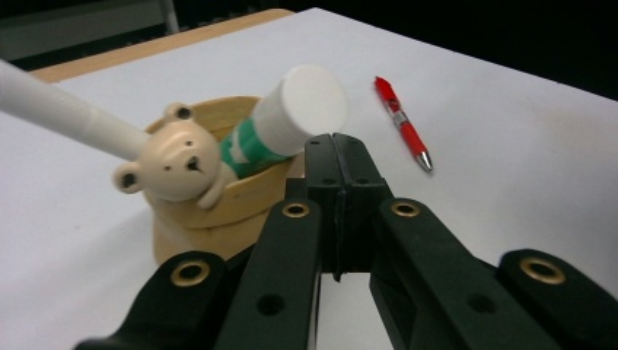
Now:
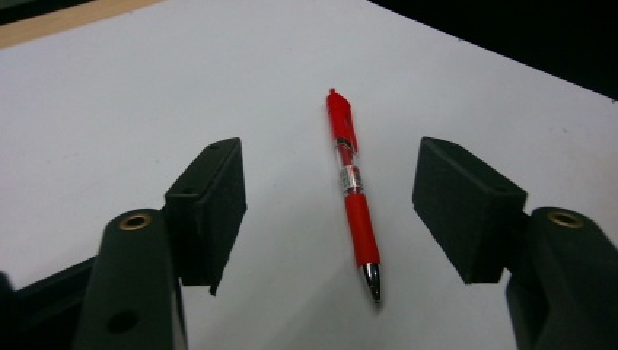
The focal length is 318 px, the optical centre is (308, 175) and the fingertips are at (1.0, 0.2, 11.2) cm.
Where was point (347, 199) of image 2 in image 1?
[402, 127]
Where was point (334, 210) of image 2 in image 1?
[394, 137]
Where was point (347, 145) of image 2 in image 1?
[395, 102]
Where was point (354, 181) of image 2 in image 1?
[404, 118]
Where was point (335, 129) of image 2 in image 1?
[385, 96]
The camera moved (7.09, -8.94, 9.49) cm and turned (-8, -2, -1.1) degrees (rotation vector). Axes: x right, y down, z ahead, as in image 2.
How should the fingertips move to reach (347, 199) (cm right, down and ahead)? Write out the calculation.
Same point in image 1: (402, 127)
Lens distortion: small
Without the rotation = (402, 127) rotated by (8, 2, 1.1) degrees = (419, 82)
Disparity in y = 82 − 199 = -117 px
Pixels from centre = 82 − 175 = -93 px
Depth = (focal length × move down − pixels from centre × move ahead) ÷ disparity = (318 × (-8.94) − (-93) × 9.49) ÷ (-117) = (-2842.92 − (-882.57)) ÷ (-117) = -1960.35 ÷ (-117) = 16.8 cm
Right of the camera = (x − centre x) × depth ÷ focal length = (347 − 308) × 16.8 ÷ 318 = 2.1 cm
Down from the camera = (y − centre y) × depth ÷ focal length = (199 − 175) × 16.8 ÷ 318 = 1.3 cm
From the fingertips = (right, down, depth) − fingertips = (2.1, 1.3, 16.8) − (1.0, 0.2, 11.2) = (1.1, 1.1, 5.6) cm
Between the fingers? no
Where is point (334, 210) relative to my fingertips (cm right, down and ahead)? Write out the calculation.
Same point in image 1: (394, 137)
Lens distortion: small
Without the rotation = (394, 137) rotated by (8, 2, 1.1) degrees = (410, 92)
Disparity in y = 92 − 210 = -118 px
Pixels from centre = 92 − 175 = -83 px
Depth = (focal length × move down − pixels from centre × move ahead) ÷ disparity = (318 × (-8.94) − (-83) × 9.49) ÷ (-118) = (-2842.92 − (-787.67)) ÷ (-118) = -2055.25 ÷ (-118) = 17.4 cm
Right of the camera = (x − centre x) × depth ÷ focal length = (334 − 308) × 17.4 ÷ 318 = 1.4 cm
Down from the camera = (y − centre y) × depth ÷ focal length = (210 − 175) × 17.4 ÷ 318 = 1.9 cm
From the fingertips = (right, down, depth) − fingertips = (1.4, 1.9, 17.4) − (1.0, 0.2, 11.2) = (0.4, 1.7, 6.2) cm
Between the fingers? no
